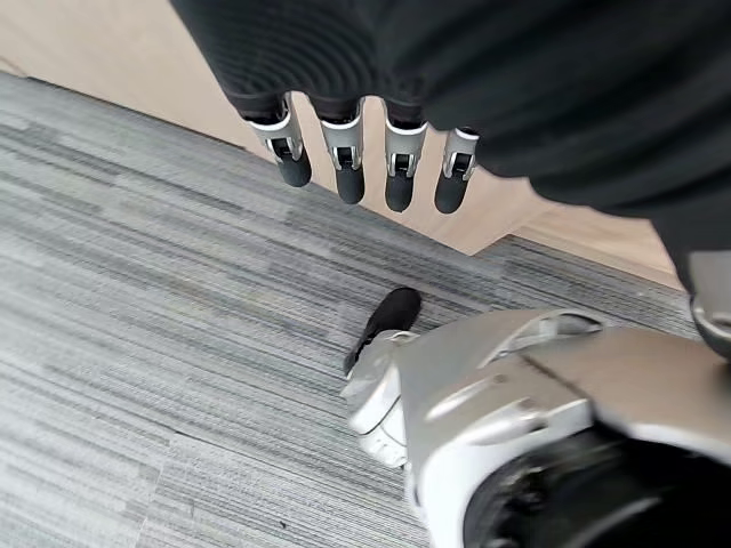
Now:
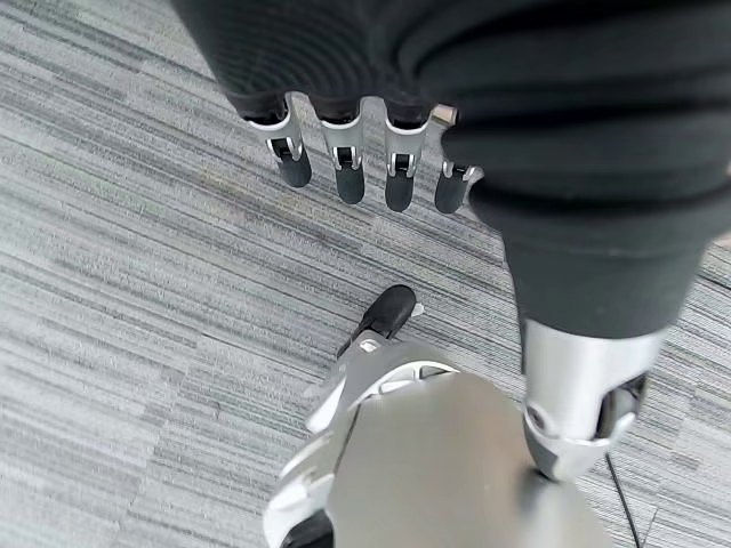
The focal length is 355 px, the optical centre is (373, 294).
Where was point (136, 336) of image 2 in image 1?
[116, 435]
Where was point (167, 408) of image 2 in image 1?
[145, 505]
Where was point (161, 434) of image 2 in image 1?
[141, 531]
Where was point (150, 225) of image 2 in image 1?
[126, 328]
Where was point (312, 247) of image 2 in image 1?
[278, 337]
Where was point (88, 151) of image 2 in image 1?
[71, 263]
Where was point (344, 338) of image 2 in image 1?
[314, 428]
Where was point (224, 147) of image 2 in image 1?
[192, 248]
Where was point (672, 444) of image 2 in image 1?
hidden
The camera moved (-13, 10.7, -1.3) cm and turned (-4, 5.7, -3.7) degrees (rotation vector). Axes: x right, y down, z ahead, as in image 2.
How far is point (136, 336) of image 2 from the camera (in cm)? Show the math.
In image 1: (116, 435)
Lens distortion: small
Corrected for the turn = (116, 435) rotated by (4, -5.7, 3.7) degrees = (57, 399)
Shift in x = 57 - 136 = -79 px
Pixels from centre = 57 - 373 = -316 px
Depth = (focal length · move right - pixels from centre · move ahead) / shift = (355 · (-13) - (-316) · (-1.3)) / (-79) = (-4615 - 410.8) / (-79) = -5025.8 / (-79) = 63.6 cm
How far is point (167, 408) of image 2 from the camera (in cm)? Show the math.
In image 1: (145, 505)
Lens distortion: small
Corrected for the turn = (145, 505) rotated by (4, -5.7, 3.7) degrees = (88, 470)
Shift in x = 88 - 167 = -79 px
Pixels from centre = 88 - 373 = -285 px
Depth = (focal length · move right - pixels from centre · move ahead) / shift = (355 · (-13) - (-285) · (-1.3)) / (-79) = (-4615 - 370.5) / (-79) = -4985.5 / (-79) = 63.1 cm
